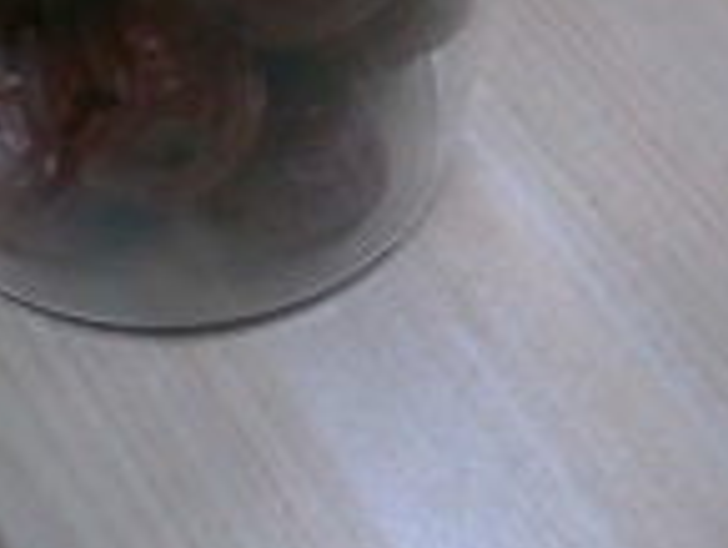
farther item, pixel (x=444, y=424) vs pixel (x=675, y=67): pixel (x=675, y=67)
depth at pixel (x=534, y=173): 12.4 centimeters
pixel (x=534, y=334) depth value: 11.3 centimeters
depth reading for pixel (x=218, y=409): 10.5 centimeters
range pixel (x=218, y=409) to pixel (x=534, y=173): 4.5 centimeters
